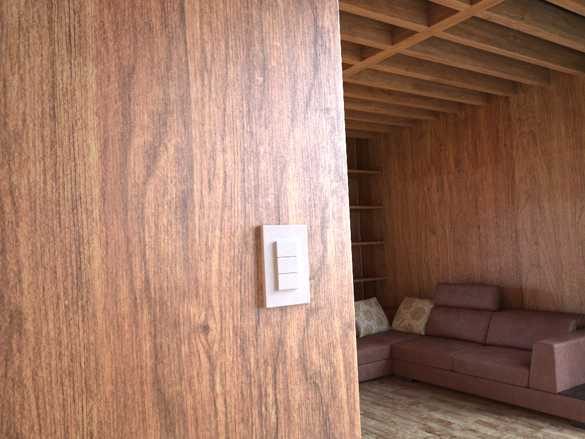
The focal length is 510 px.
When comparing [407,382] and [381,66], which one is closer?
[381,66]

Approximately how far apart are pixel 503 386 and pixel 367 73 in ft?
7.69

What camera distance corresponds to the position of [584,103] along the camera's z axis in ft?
12.1

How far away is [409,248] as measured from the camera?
16.9 feet

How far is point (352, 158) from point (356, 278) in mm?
1416

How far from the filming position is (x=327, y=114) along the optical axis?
860mm

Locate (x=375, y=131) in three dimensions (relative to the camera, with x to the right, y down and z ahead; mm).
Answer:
(769, -937, 5205)

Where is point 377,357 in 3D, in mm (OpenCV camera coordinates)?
(634, 1110, 4163)

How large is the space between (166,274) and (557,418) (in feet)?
10.6

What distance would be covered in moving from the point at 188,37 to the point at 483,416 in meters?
3.22

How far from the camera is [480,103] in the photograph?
432 centimetres

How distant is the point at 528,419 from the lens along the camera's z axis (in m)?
3.16

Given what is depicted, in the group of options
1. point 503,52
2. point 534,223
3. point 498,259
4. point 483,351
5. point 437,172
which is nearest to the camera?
point 503,52

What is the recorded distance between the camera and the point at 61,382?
0.61 metres

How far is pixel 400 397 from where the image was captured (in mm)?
3728

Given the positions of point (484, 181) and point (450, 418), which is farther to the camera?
point (484, 181)

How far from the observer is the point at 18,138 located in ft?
1.97

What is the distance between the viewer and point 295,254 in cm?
79

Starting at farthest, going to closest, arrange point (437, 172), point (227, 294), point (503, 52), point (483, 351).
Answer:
point (437, 172) → point (483, 351) → point (503, 52) → point (227, 294)

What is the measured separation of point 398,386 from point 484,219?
1613 mm

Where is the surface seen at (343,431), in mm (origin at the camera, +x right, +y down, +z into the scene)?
(70, 344, 833)

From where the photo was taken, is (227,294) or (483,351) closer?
(227,294)

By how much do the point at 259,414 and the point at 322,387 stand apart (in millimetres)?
119
